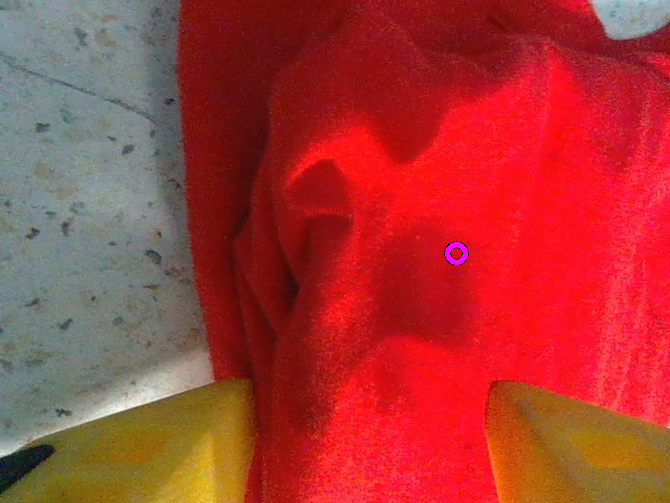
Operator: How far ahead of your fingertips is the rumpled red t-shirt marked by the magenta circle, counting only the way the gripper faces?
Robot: About 0.02 m, forward only.
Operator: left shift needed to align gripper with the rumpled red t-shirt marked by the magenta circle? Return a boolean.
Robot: False
